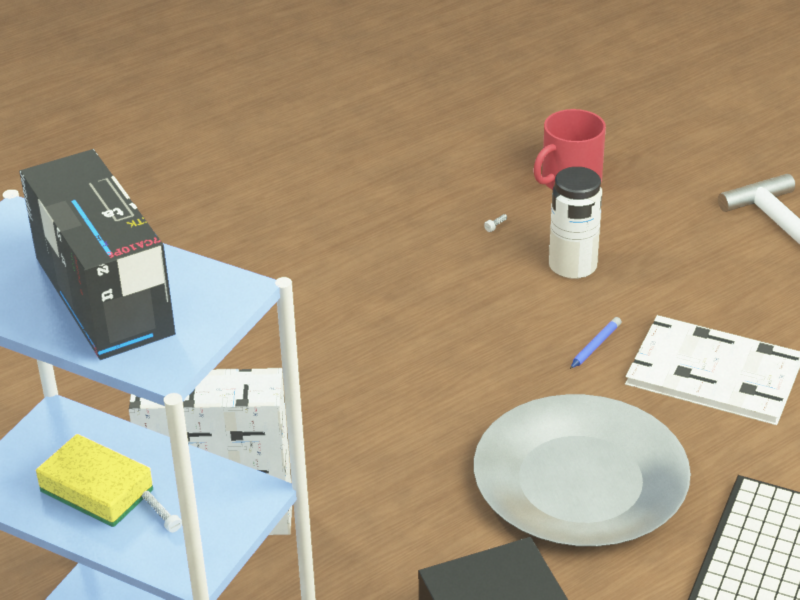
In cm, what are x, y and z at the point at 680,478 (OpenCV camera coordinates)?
(31.6, 20.1, 185.5)

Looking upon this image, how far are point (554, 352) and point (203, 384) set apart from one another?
1.698 ft

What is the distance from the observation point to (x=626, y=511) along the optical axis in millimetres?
1838

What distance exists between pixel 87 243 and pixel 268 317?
0.857 m

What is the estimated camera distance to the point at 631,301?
2137mm

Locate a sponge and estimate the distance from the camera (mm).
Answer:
(94, 480), 1500 mm

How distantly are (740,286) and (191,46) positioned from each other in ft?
3.343

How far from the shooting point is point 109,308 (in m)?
1.280

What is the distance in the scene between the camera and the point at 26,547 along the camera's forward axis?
1.818 m

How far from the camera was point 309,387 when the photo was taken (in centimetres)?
201.7

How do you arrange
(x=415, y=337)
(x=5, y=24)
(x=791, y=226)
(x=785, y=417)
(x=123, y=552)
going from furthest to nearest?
(x=5, y=24) → (x=791, y=226) → (x=415, y=337) → (x=785, y=417) → (x=123, y=552)

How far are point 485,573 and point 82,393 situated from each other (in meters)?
0.604

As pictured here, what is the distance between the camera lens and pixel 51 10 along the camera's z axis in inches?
109.40

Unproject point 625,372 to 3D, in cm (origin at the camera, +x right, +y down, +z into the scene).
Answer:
(27.8, 8.9, 202.8)

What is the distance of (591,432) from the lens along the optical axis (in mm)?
1937

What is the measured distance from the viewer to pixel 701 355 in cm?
203.1

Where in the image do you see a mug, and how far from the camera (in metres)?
(570, 144), 2.277 metres

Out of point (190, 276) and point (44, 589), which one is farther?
point (44, 589)

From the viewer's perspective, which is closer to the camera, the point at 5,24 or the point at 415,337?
the point at 415,337
